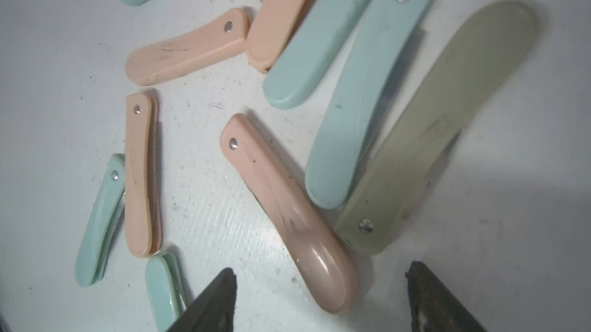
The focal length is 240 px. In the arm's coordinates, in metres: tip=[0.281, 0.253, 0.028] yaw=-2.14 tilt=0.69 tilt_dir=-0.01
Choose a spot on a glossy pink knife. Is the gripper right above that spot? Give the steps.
Glossy pink knife: pixel (291, 216)
Going straight down, the gripper lands at: (314, 273)
Offset right in the image: about -0.011 m
Offset up in the image: about 0.020 m
Image right, in the arm's axes = (cos(yaw), sin(yaw)) = (cos(-2.14), sin(-2.14)) = (-0.539, -0.842)
Image up, in the arm's axes = (-sin(yaw), cos(yaw)) = (0.842, -0.539)
Move = offset right * image right + offset up * image up = -0.011 * (-0.539, -0.842) + 0.020 * (0.842, -0.539) = (0.023, -0.002) m
Target = tip + move = (0.281, 0.253) + (0.023, -0.002) = (0.304, 0.251) m
Distance to move = sqrt(0.023^2 + (-0.002)^2) = 0.023 m
Lined up (within 0.02 m)? 0.023 >= 0.02, so no
